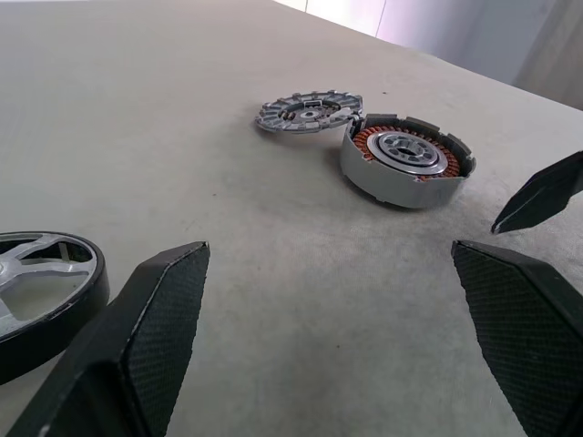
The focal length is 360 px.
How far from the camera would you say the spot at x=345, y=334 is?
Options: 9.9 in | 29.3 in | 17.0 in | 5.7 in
5.7 in
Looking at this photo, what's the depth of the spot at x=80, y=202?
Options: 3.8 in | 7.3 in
7.3 in
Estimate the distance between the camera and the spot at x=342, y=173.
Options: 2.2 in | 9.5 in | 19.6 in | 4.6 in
9.5 in
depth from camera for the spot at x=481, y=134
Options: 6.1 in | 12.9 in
12.9 in
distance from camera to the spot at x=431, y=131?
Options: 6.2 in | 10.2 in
10.2 in
